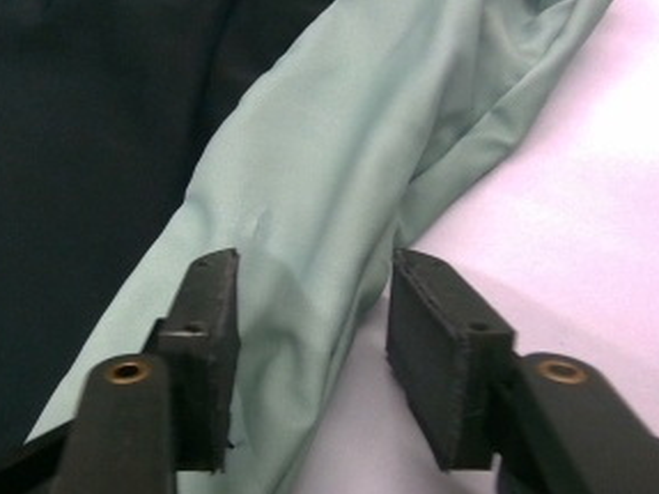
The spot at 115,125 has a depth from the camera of 14.0 centimeters.
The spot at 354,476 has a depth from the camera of 9.4 centimeters.
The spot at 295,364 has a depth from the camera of 8.6 centimeters.
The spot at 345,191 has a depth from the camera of 9.8 centimeters.
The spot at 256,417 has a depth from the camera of 8.2 centimeters.
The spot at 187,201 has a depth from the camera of 10.8 centimeters.
